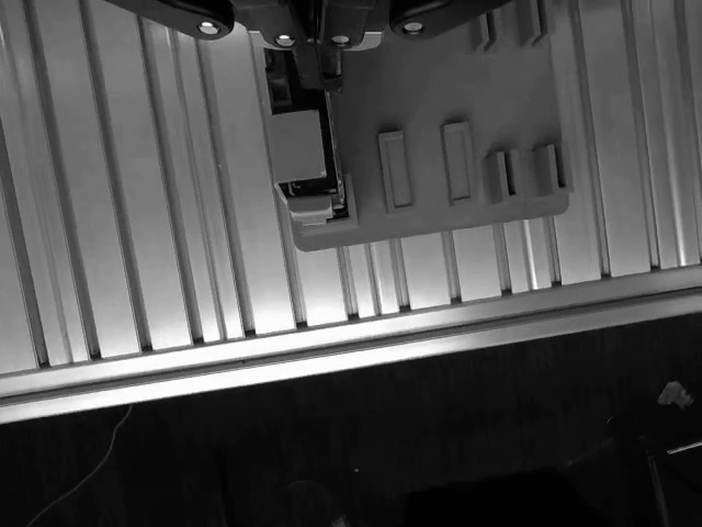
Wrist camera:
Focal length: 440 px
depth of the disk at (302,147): 6 inches
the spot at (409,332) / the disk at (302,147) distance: 8 inches
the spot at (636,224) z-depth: 13 inches
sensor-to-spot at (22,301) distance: 13 inches
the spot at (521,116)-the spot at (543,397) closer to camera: The spot at (521,116)
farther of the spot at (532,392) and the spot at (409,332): The spot at (532,392)
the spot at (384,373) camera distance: 45 inches
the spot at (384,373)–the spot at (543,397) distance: 17 inches
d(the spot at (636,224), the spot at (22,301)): 18 inches
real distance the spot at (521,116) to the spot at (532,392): 41 inches
